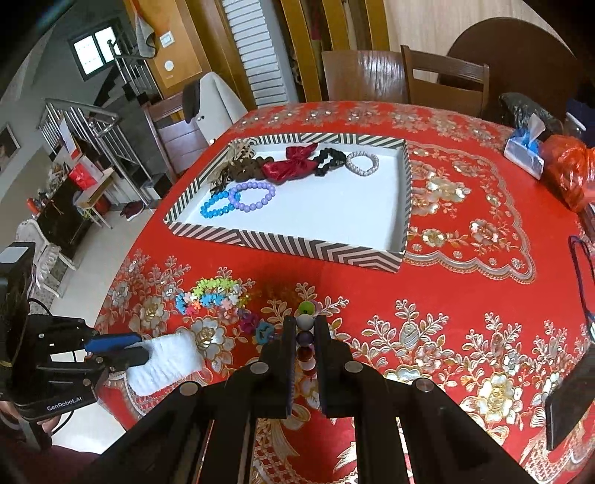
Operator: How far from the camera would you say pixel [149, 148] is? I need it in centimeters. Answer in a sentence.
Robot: Pixel [149, 148] appears at a camera distance of 182.1 centimeters.
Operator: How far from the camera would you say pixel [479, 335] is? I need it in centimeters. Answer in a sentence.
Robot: Pixel [479, 335] appears at a camera distance of 16.6 centimeters.
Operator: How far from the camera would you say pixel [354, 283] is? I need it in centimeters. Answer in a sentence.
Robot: Pixel [354, 283] appears at a camera distance of 22.8 centimeters.
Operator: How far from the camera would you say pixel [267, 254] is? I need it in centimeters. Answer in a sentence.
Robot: Pixel [267, 254] appears at a camera distance of 26.9 centimeters.
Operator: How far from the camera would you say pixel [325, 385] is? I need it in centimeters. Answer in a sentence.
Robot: Pixel [325, 385] appears at a camera distance of 7.6 centimeters.
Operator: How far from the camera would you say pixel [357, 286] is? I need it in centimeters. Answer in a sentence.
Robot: Pixel [357, 286] appears at a camera distance of 22.5 centimeters.
